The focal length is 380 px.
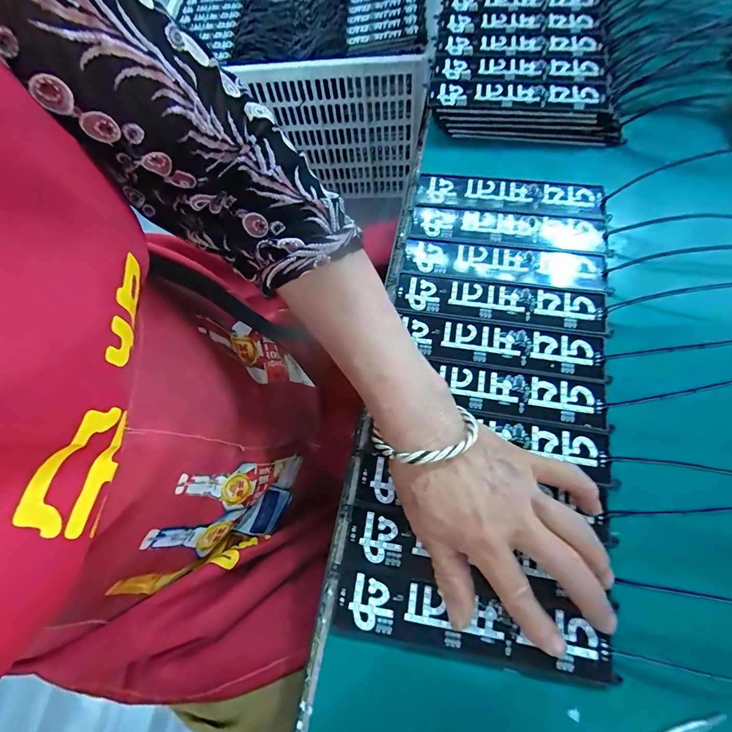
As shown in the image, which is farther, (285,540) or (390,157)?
(390,157)

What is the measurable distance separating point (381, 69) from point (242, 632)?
3.770 ft

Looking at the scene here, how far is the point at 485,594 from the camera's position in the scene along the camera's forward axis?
246mm

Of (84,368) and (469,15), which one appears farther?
(469,15)

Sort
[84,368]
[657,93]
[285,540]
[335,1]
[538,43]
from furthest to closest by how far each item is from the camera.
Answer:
[335,1] > [538,43] > [657,93] > [285,540] > [84,368]

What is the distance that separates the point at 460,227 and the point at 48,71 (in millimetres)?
294

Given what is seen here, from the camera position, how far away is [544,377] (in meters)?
0.295

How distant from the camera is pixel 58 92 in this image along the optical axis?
17.8 centimetres

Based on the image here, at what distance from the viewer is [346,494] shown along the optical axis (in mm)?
276

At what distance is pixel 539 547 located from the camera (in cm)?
22.4

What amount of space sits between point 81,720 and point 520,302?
131.7cm

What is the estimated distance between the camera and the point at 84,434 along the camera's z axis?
177 mm

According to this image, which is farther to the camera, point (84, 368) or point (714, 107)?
point (714, 107)

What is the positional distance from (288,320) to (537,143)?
324mm

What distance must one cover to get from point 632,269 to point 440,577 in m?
0.286

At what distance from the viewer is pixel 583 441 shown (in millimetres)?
275

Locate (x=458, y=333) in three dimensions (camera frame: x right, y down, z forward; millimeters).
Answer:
(77, -27, 312)

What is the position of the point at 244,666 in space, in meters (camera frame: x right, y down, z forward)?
(-0.087, 0.215, 0.269)

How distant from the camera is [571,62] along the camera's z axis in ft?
1.344

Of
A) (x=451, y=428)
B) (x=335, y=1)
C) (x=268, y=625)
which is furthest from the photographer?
(x=335, y=1)

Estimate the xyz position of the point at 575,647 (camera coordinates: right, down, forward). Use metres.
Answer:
(0.130, 0.174, 0.232)

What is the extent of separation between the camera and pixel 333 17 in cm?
100.5

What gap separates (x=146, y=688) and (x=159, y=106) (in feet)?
1.269
